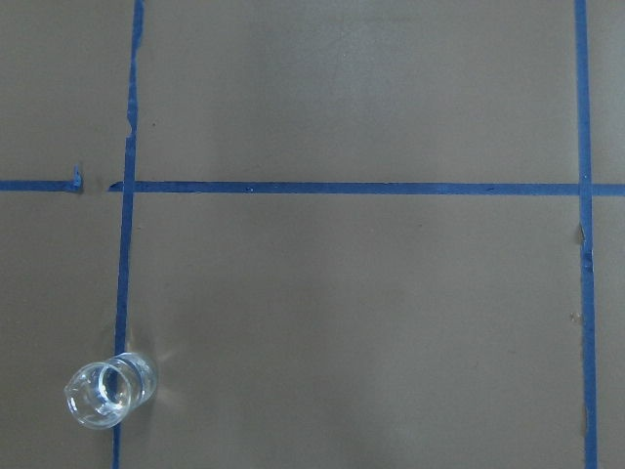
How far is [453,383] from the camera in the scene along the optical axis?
0.384 meters

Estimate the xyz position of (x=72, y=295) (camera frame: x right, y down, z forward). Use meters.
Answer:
(-0.218, 0.057, 0.408)

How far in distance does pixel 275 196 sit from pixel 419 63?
0.577 feet

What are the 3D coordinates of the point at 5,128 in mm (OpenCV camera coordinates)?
(-290, -98, 423)

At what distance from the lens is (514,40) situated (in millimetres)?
401

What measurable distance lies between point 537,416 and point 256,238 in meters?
0.282

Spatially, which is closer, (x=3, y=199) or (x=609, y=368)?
(x=609, y=368)

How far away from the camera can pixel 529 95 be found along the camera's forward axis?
15.62 inches

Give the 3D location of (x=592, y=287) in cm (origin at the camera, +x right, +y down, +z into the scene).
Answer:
(23.6, 4.7, 38.3)

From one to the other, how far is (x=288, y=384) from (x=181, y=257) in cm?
14.7

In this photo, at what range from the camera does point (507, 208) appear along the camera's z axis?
0.391 metres

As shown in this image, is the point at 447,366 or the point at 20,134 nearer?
the point at 447,366

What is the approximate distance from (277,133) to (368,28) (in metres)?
0.126

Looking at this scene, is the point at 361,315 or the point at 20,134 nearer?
the point at 361,315

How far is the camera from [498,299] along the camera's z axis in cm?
38.6

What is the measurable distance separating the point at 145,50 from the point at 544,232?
0.394 m

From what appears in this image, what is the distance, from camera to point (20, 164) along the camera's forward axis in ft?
1.378

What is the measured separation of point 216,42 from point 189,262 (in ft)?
0.669

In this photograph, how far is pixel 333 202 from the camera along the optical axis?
400mm

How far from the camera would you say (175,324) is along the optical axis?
401mm

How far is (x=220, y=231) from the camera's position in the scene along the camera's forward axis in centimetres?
40.4
